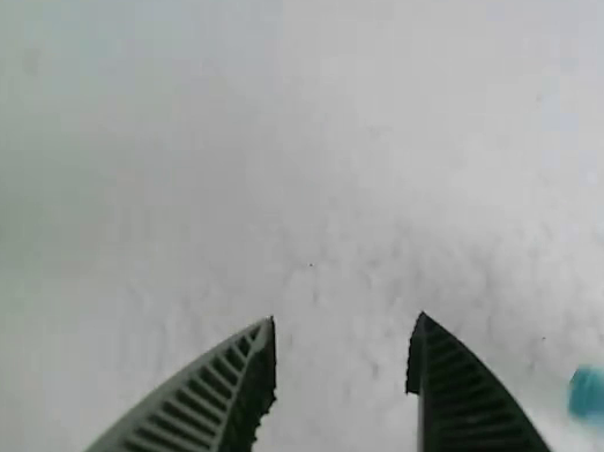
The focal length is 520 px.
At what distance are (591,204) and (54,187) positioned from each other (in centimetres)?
35.9

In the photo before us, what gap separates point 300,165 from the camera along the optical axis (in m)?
0.352

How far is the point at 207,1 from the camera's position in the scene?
0.382 m

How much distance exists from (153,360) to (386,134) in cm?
21.2

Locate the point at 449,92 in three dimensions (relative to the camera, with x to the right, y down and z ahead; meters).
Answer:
(0.106, -0.095, 0.373)

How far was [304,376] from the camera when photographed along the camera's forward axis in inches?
12.46

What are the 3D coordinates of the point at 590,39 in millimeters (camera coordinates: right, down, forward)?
(216, -139, 391)

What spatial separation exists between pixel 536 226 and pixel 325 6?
21.8 cm

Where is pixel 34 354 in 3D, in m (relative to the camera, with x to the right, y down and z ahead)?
(-0.160, 0.077, 0.312)

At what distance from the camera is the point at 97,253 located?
32.9cm

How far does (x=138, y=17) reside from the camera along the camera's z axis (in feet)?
1.231

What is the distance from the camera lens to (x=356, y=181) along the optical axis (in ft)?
1.155

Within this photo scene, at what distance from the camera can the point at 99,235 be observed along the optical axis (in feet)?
1.090

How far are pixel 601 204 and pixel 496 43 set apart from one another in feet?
0.453

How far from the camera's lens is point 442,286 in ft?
1.103

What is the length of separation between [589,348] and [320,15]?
0.292m

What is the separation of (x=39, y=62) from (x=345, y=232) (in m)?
0.242

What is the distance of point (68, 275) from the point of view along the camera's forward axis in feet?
1.066
